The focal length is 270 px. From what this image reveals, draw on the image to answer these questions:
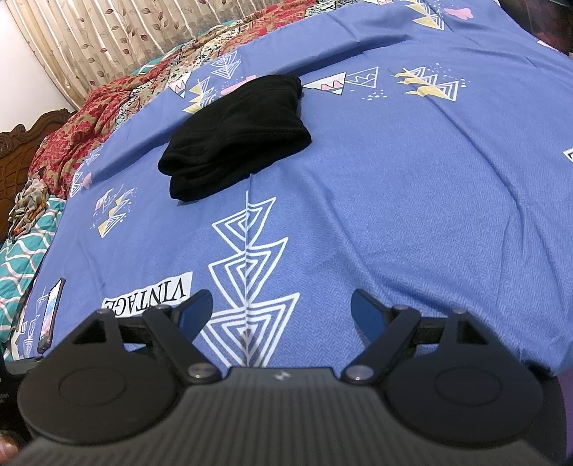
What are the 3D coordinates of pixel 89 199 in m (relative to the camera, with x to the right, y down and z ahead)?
(-0.559, -0.103, 0.621)

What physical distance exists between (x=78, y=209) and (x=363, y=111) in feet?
2.515

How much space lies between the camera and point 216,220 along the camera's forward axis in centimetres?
27.8

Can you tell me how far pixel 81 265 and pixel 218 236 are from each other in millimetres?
319

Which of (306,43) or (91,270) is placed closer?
(91,270)

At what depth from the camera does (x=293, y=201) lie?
0.783 ft

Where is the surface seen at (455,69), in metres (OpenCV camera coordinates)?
(0.256, -0.246, 0.277)

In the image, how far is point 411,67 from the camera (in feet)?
1.055

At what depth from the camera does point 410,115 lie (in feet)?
0.806

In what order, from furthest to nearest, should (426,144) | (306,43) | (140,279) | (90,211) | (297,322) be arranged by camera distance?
(90,211) → (306,43) → (140,279) → (426,144) → (297,322)

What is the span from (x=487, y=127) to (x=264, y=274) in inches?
9.90

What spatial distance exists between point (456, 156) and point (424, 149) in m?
0.032

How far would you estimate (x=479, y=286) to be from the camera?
12.2 centimetres

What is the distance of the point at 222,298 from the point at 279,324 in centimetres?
5.9

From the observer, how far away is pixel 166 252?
0.930 feet

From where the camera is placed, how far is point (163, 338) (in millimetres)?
67

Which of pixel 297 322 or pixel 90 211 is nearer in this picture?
pixel 297 322

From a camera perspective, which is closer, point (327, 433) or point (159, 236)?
point (327, 433)

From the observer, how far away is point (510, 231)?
0.129m

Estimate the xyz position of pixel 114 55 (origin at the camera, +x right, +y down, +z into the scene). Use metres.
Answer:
(-0.879, -0.938, 0.948)

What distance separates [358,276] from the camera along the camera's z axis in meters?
0.165

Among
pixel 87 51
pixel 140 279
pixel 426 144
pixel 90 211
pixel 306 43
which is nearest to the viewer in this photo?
pixel 426 144

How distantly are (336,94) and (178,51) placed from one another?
3.051ft
